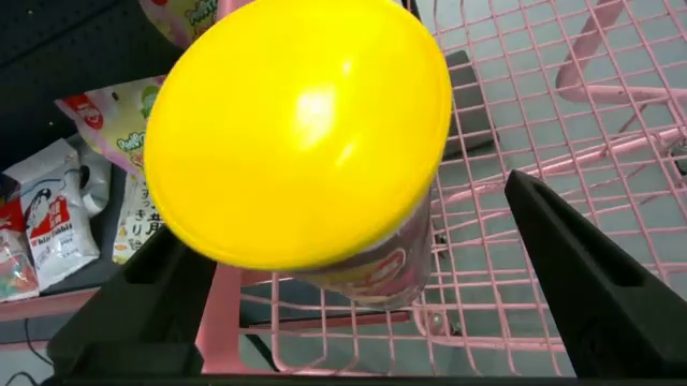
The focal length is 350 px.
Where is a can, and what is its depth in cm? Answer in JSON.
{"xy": [301, 138], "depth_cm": 6.9}
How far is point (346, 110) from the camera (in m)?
0.069
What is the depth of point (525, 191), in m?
0.108
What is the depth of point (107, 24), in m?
0.435
